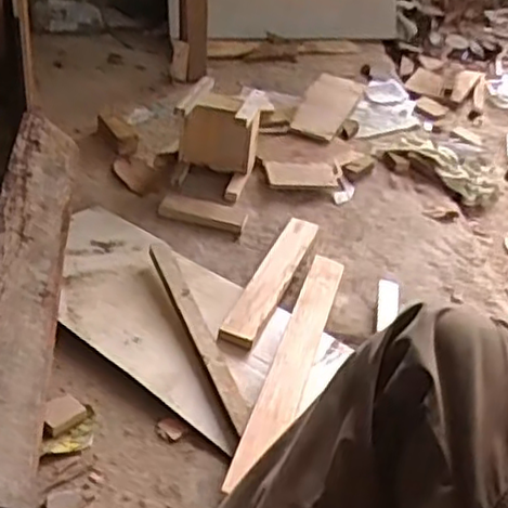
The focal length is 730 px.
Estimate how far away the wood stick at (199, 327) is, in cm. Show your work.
Opposite edges: (154, 243), (244, 429)
Actual span ≈ 30.0 cm
Span in the image = √((244 - 154)² + (429 - 243)²) = 207 px
Depth = focal length × actual span / span in the image = 730 × 30.0 / 207 = 105.8 cm
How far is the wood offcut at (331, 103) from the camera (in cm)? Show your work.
Opposite edges: (342, 77), (312, 138)
Actual span ≈ 14.8 cm
Span in the image = √((342 - 312)² + (138 - 77)²) = 68 px
Depth = focal length × actual span / span in the image = 730 × 14.8 / 68 = 158.9 cm
